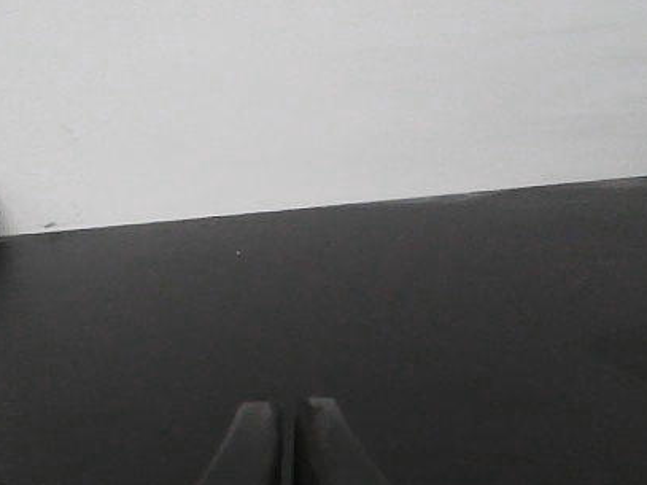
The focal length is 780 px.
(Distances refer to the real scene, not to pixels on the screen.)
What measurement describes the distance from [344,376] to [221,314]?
150mm

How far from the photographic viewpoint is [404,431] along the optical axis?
464 millimetres

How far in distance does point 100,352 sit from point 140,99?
349mm

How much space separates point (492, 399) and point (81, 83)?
22.28 inches

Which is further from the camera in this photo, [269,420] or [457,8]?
[457,8]

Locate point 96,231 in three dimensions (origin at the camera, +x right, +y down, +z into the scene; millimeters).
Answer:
(-256, -13, 878)

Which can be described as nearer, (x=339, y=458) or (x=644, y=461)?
(x=339, y=458)

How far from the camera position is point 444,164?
0.894 metres

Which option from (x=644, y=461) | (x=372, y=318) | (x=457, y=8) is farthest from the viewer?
(x=457, y=8)

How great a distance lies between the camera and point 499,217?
32.15 inches

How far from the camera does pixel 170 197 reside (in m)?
0.888

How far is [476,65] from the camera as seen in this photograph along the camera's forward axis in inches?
33.65

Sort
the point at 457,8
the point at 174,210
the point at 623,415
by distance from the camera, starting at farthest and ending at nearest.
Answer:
the point at 174,210
the point at 457,8
the point at 623,415

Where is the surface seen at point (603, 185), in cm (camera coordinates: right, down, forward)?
(31.0, -6.3, 89.3)

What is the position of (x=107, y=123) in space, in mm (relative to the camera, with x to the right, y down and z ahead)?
(-235, -130, 852)

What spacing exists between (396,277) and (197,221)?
0.288 metres

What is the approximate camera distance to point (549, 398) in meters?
0.489

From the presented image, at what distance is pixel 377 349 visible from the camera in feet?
1.849

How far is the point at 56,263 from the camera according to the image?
0.782 metres

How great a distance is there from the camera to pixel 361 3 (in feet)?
2.696

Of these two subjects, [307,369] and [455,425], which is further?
[307,369]

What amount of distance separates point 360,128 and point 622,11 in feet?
0.963

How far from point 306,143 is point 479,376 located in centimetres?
42.4
